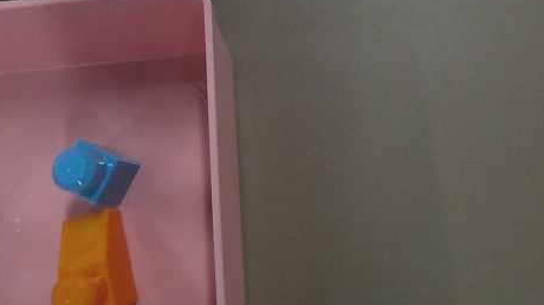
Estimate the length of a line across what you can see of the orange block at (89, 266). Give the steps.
Physical size: about 4.5 cm
Edge pixels: (57, 273), (129, 258)
Apparent size = sqrt((129 - 57)^2 + (273 - 258)^2) = 74 px
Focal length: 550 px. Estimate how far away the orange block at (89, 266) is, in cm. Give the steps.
Distance from the camera = focal length * physical size / apparent size = 550 * 4.5 / 74 = 33.4 cm
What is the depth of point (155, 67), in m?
0.396
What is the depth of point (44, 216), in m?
0.379
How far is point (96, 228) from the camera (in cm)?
34.8
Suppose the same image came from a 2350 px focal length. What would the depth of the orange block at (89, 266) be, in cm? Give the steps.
Distance from the camera = focal length * physical size / apparent size = 2350 * 4.5 / 74 = 142.9 cm
